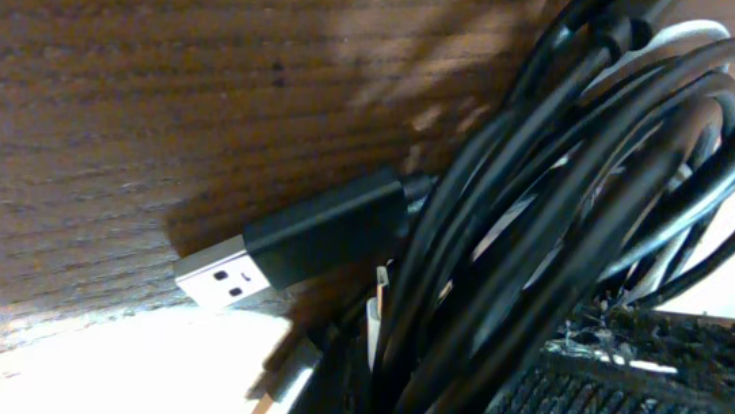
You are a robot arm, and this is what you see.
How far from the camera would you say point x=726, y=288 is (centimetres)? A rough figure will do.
25 centimetres

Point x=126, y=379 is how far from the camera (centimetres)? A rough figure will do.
8 centimetres

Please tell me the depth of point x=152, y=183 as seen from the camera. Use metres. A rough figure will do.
0.07 metres

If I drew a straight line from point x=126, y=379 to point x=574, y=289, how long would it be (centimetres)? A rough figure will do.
8 centimetres

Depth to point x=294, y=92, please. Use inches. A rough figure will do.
3 inches

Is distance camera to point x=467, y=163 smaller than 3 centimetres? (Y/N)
N

